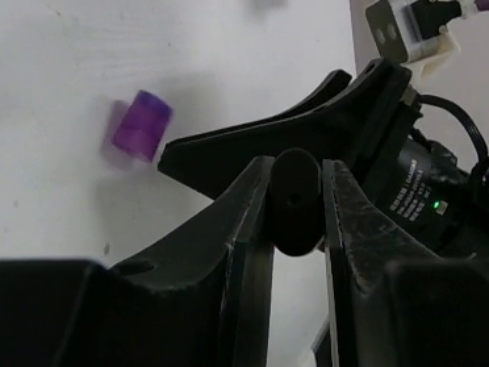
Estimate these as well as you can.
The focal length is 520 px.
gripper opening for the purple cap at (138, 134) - 1 inch
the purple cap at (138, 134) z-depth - 10 inches
